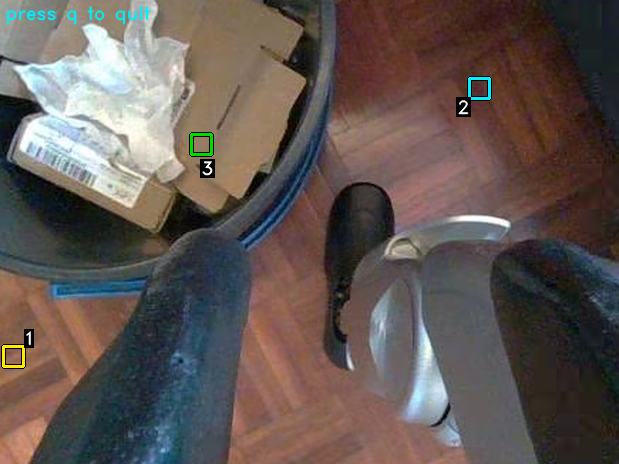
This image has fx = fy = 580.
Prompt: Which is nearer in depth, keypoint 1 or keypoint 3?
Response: keypoint 3

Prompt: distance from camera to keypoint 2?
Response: 62.4 cm

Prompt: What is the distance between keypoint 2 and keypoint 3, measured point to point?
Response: 32.9 cm

